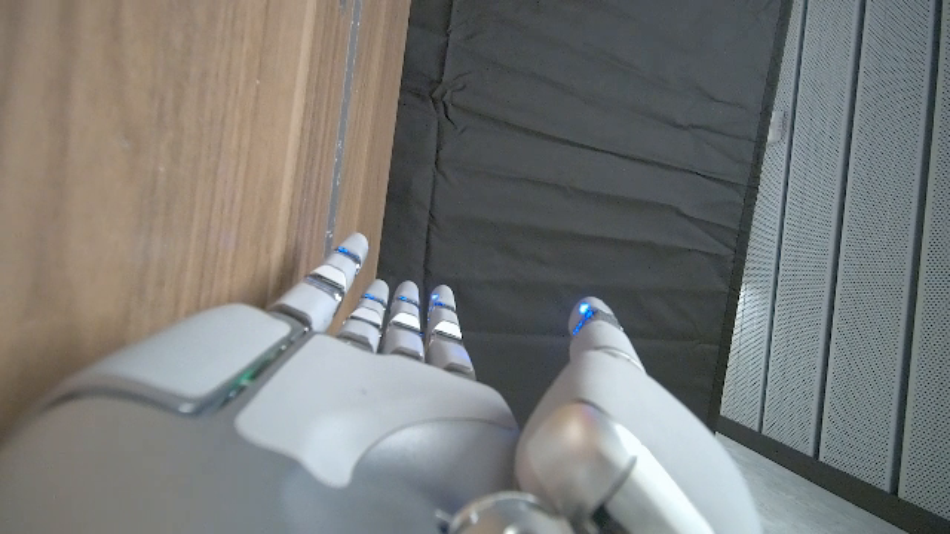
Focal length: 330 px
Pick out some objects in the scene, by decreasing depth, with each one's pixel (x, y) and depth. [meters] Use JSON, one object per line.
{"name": "gray perforated metal panel", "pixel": [744, 380], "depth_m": 1.456}
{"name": "gray perforated metal panel", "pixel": [818, 156], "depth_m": 1.288}
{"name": "black fabric sheet", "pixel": [548, 156], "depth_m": 0.673}

